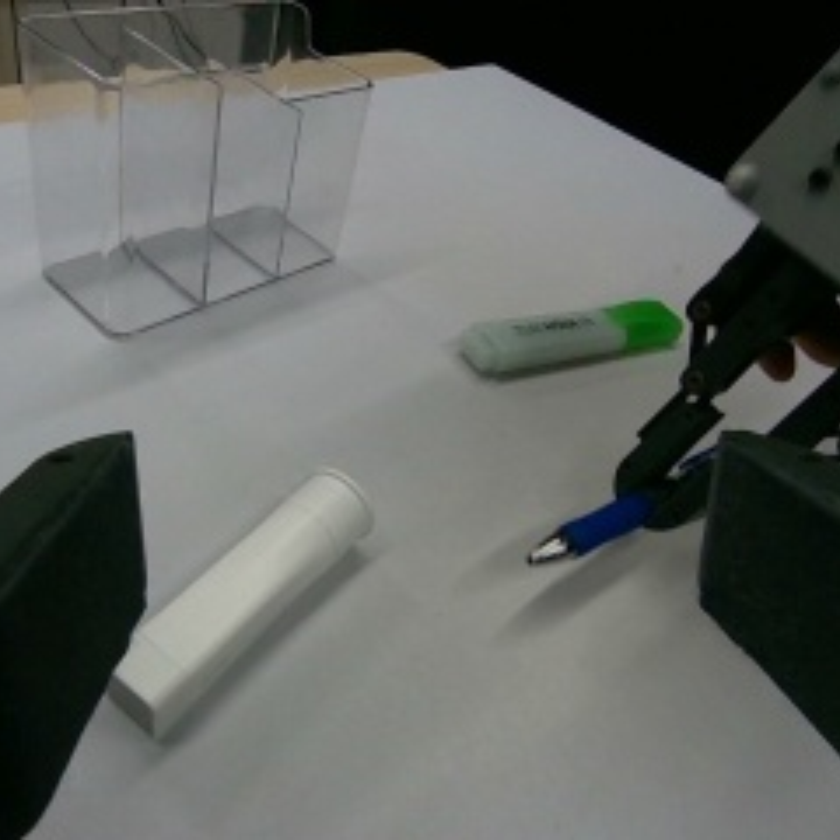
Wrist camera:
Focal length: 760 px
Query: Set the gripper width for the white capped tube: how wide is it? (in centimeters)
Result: 2.3 cm
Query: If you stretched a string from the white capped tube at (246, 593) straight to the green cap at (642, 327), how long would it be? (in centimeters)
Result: 24.4 cm
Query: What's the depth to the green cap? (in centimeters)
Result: 36.1 cm
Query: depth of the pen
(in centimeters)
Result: 24.0 cm
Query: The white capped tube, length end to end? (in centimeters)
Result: 9.0 cm
